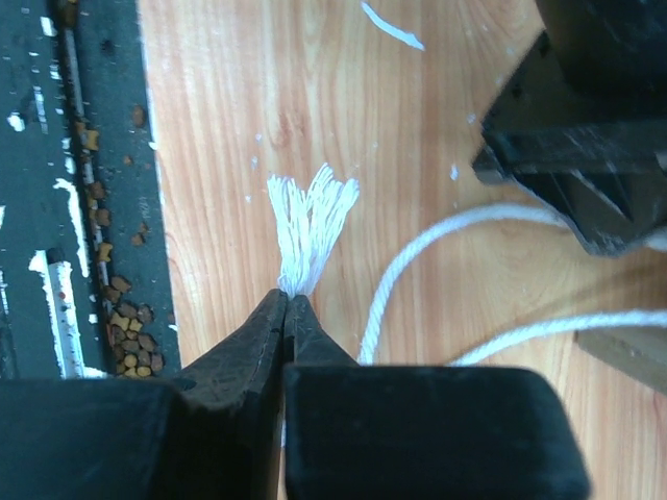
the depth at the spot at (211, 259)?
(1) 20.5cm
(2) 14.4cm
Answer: 1
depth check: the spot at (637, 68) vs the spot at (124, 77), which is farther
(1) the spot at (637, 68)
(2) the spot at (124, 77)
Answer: 2
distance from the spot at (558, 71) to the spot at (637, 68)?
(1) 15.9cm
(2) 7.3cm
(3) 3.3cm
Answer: 3
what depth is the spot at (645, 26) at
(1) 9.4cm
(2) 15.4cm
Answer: 1
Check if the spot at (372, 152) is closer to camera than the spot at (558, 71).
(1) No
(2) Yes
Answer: 1
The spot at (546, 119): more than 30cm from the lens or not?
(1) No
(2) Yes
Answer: 1
